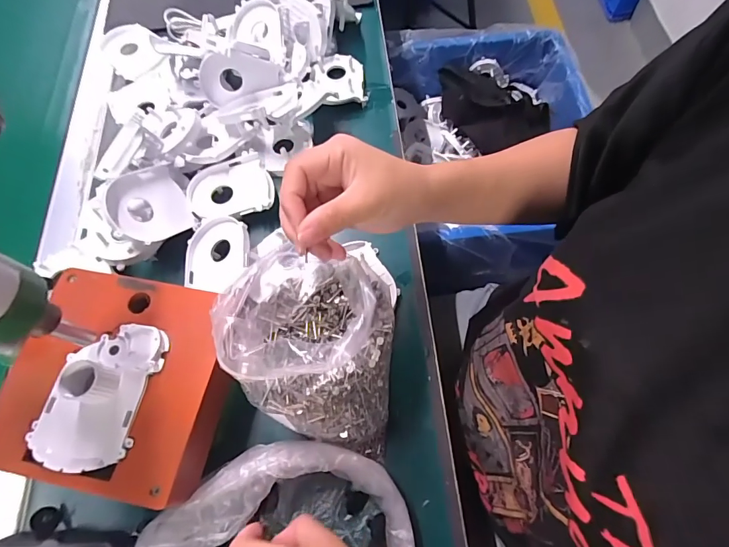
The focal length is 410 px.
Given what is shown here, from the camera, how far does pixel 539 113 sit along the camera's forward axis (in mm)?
739

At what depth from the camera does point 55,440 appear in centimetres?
29.2

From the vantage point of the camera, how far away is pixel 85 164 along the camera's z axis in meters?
0.484

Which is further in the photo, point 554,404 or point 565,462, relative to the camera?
point 554,404

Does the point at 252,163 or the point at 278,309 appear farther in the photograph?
the point at 252,163

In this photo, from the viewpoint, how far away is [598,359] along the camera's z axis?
209mm

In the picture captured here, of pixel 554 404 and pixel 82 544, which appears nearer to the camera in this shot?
pixel 554 404

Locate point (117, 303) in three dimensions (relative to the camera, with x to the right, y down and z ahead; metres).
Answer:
(-0.193, 0.023, 0.336)

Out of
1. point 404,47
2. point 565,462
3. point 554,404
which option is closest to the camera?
point 565,462

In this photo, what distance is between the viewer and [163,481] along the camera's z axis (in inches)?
11.32

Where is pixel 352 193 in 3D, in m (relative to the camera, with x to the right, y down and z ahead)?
(-0.007, -0.051, 0.264)

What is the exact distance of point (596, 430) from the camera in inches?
8.05

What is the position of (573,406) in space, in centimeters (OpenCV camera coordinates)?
(11.5, 7.3, 22.0)

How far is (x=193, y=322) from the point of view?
1.079 feet

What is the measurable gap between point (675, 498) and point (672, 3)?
1.680m

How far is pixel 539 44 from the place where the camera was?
0.717 meters

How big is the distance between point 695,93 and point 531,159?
138 mm

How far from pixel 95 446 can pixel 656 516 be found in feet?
1.090

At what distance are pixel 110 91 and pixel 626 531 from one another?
2.026 ft

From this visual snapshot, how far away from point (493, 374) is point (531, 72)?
675 mm

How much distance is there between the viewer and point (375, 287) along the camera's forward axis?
0.326m

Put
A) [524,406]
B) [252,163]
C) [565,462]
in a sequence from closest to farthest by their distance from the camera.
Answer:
[565,462] < [524,406] < [252,163]

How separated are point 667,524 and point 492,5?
1.444 meters
